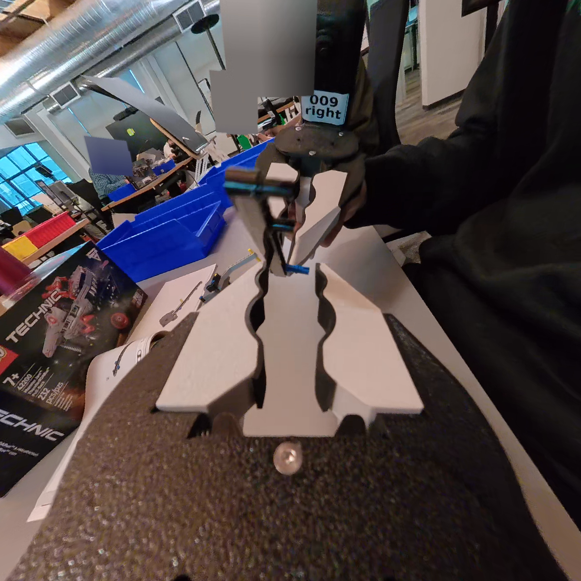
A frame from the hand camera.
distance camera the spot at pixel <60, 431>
approx. 28.7 cm
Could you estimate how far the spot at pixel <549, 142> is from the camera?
approx. 17.4 cm
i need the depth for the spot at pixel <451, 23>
approx. 270.8 cm
